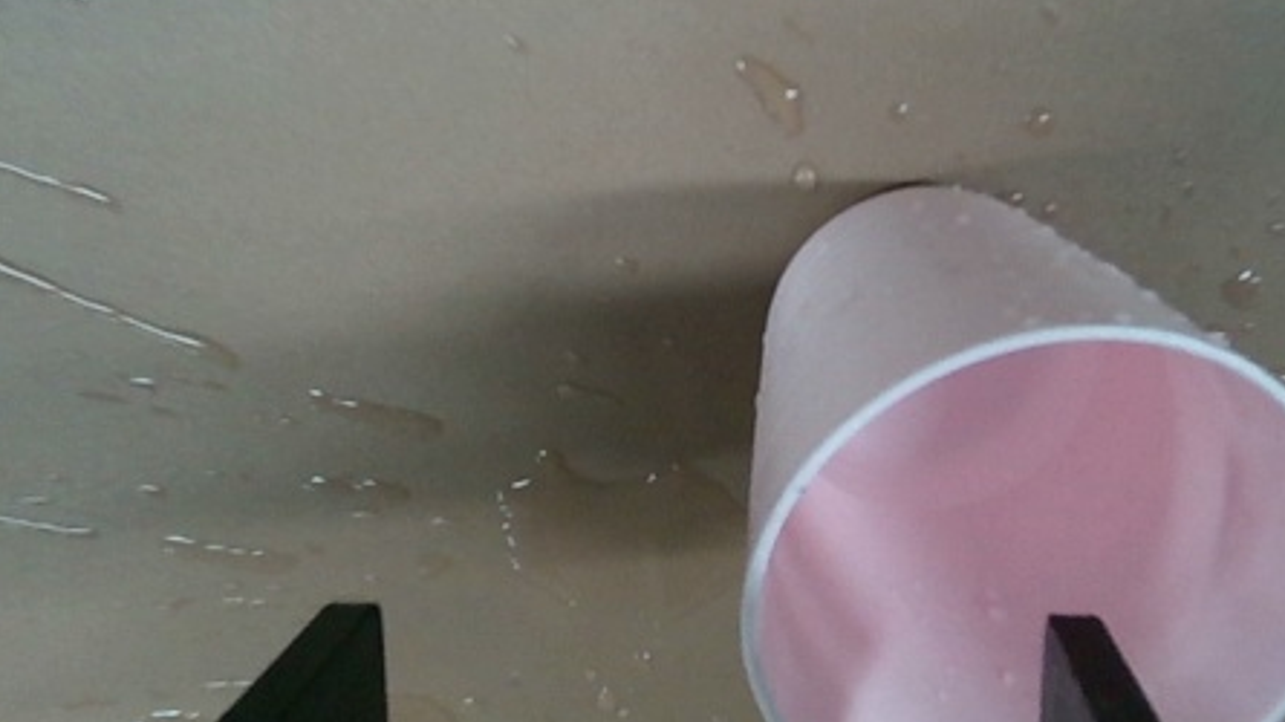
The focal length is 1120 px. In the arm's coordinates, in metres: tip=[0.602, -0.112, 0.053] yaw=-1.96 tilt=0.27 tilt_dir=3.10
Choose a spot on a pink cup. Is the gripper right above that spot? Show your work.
Pink cup: at (1003, 443)
Going straight down, the gripper lands at: (703, 460)
Gap right in the image ≈ 0.058 m
Gap up in the image ≈ 0.007 m
Image right, in the arm's axes = (cos(yaw), sin(yaw)) = (cos(-1.96), sin(-1.96)) = (-0.379, -0.925)
Image up, in the arm's axes = (-sin(yaw), cos(yaw)) = (0.925, -0.379)
Move = gap right × image right + gap up × image up = 0.058 × (-0.379, -0.925) + 0.007 × (0.925, -0.379) = (-0.016, -0.056) m
New position = tip + move = (0.602, -0.112) + (-0.016, -0.056) = (0.586, -0.168) m
Length of the move = √((-0.016)² + (-0.056)²) = 0.058 m
Lined up (within 0.02 m)? 0.058 ≥ 0.02, so no
